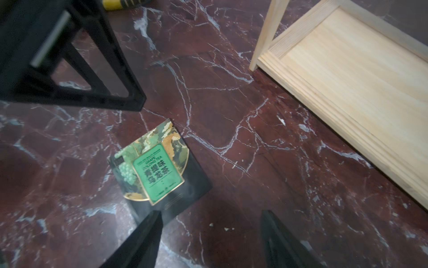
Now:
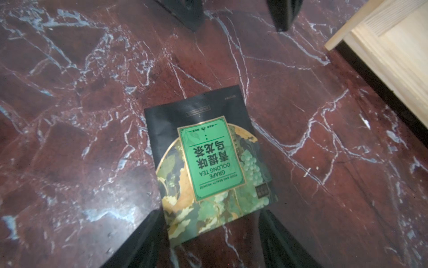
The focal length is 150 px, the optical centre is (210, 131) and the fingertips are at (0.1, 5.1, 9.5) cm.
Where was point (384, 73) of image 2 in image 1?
[284, 84]
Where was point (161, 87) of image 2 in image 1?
[129, 122]
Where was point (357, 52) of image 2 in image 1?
[266, 71]
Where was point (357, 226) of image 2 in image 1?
[273, 197]
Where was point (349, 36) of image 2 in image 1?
[258, 62]
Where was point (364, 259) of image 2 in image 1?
[277, 220]
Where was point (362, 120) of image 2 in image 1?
[279, 119]
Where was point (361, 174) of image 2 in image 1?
[277, 160]
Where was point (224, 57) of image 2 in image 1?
[173, 92]
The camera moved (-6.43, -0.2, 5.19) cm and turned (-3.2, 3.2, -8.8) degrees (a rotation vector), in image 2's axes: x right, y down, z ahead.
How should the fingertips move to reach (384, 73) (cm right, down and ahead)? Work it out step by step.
In image 1: (284, 84)
Lens distortion: small
Without the rotation = (284, 84) rotated by (3.2, -3.2, 8.8) degrees = (282, 87)
Shift in x = 282 - 384 = -102 px
Pixels from centre = 282 - 210 = 72 px
Depth = (focal length * move right - pixels from centre * move ahead) / shift = (150 * (-6.43) - 72 * 5.19) / (-102) = (-964.5 - 373.68) / (-102) = -1338.18 / (-102) = 13.1 cm
Right of the camera ~ 15.3 cm
Down from the camera ~ -4.7 cm
Offset = (right, down, depth) - fingertips = (15.3, -4.7, 13.1) - (0.1, 5.1, 9.5) = (15.2, -9.8, 3.6) cm
Would the fingertips close on that exact spot? no
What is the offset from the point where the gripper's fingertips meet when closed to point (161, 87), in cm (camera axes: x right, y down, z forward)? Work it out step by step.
In image 1: (129, 122)
Lens distortion: small
Without the rotation = (129, 122) rotated by (3.2, -3.2, 8.8) degrees = (120, 100)
Shift in x = 120 - 161 = -41 px
Pixels from centre = 120 - 210 = -90 px
Depth = (focal length * move right - pixels from centre * move ahead) / shift = (150 * (-6.43) - (-90) * 5.19) / (-41) = (-964.5 - (-467.1)) / (-41) = -497.4 / (-41) = 12.1 cm
Right of the camera ~ -4.0 cm
Down from the camera ~ -3.3 cm
Offset = (right, down, depth) - fingertips = (-4.0, -3.3, 12.1) - (0.1, 5.1, 9.5) = (-4.1, -8.4, 2.6) cm
Would the fingertips close on that exact spot? no
